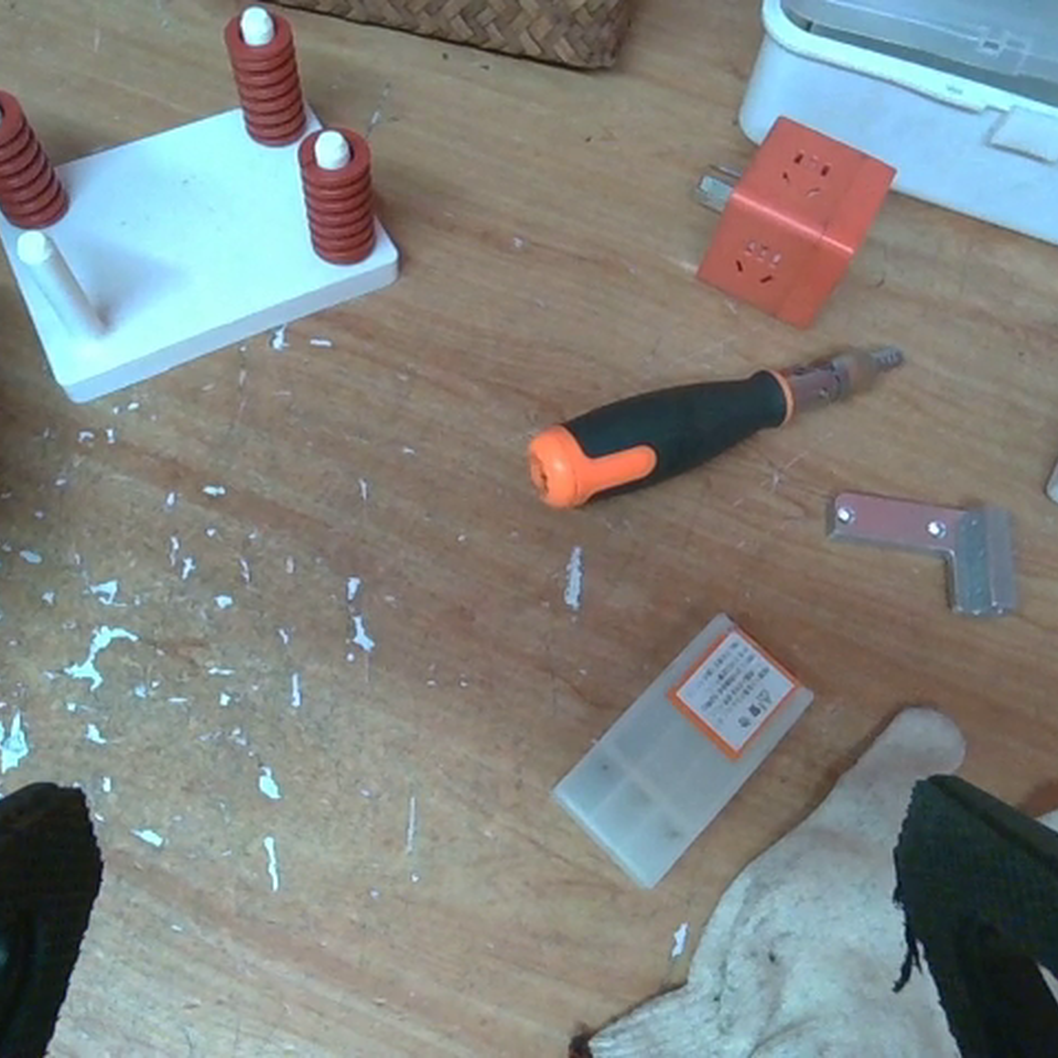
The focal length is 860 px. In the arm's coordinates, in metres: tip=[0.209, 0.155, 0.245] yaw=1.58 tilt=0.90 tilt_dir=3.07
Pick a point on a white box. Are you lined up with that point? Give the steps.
White box: pixel (1017, 148)
Where the gripper would land if lowered straight down: (450, 882)
Offset right in the image ~ 0.260 m
Offset up in the image ~ 0.316 m
Image right, in the arm's axes = (cos(yaw), sin(yaw)) = (cos(1.58), sin(1.58)) = (-0.009, 1.000)
Image up, in the arm's axes = (-sin(yaw), cos(yaw)) = (-1.000, -0.009)
Move = offset right * image right + offset up * image up = 0.260 * (-0.009, 1.000) + 0.316 * (-1.000, -0.009) = (-0.318, 0.257) m
New position = tip + move = (0.209, 0.155) + (-0.318, 0.257) = (-0.109, 0.412) m
Length of the move = sqrt((-0.318)**2 + 0.257**2) = 0.409 m
Lined up (within 0.02 m)? 0.409 >= 0.02, so no
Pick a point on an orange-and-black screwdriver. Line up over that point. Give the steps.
Orange-and-black screwdriver: pixel (624, 446)
Where the gripper would land if lowered straight down: (450, 882)
Offset right in the image ~ 0.065 m
Offset up in the image ~ 0.158 m
Image right, in the arm's axes = (cos(yaw), sin(yaw)) = (cos(1.58), sin(1.58)) = (-0.009, 1.000)
Image up, in the arm's axes = (-sin(yaw), cos(yaw)) = (-1.000, -0.009)
Move = offset right * image right + offset up * image up = 0.065 * (-0.009, 1.000) + 0.158 * (-1.000, -0.009) = (-0.159, 0.064) m
New position = tip + move = (0.209, 0.155) + (-0.159, 0.064) = (0.050, 0.219) m
Length of the move = sqrt((-0.159)**2 + 0.064**2) = 0.171 m
Lined up to begin with (within 0.02 m)? 0.171 >= 0.02, so no
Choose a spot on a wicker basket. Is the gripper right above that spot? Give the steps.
Wicker basket: pixel (543, 38)
Where the gripper would land if lowered straight down: (450, 882)
Offset right in the image ~ 0.041 m
Offset up in the image ~ 0.403 m
Image right, in the arm's axes = (cos(yaw), sin(yaw)) = (cos(1.58), sin(1.58)) = (-0.009, 1.000)
Image up, in the arm's axes = (-sin(yaw), cos(yaw)) = (-1.000, -0.009)
Move = offset right * image right + offset up * image up = 0.041 * (-0.009, 1.000) + 0.403 * (-1.000, -0.009) = (-0.403, 0.037) m
New position = tip + move = (0.209, 0.155) + (-0.403, 0.037) = (-0.194, 0.192) m
Length of the move = sqrt((-0.403)**2 + 0.037**2) = 0.405 m
Lined up (within 0.02 m)? 0.405 >= 0.02, so no
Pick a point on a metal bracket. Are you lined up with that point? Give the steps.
Metal bracket: pixel (968, 538)
Where the gripper would land if lowered straight down: (450, 882)
Offset right in the image ~ 0.218 m
Offset up in the image ~ 0.134 m
Image right, in the arm's axes = (cos(yaw), sin(yaw)) = (cos(1.58), sin(1.58)) = (-0.009, 1.000)
Image up, in the arm's axes = (-sin(yaw), cos(yaw)) = (-1.000, -0.009)
Move = offset right * image right + offset up * image up = 0.218 * (-0.009, 1.000) + 0.134 * (-1.000, -0.009) = (-0.136, 0.217) m
New position = tip + move = (0.209, 0.155) + (-0.136, 0.217) = (0.073, 0.372) m
Length of the move = sqrt((-0.136)**2 + 0.217**2) = 0.256 m
Lined up (within 0.02 m)? 0.256 >= 0.02, so no
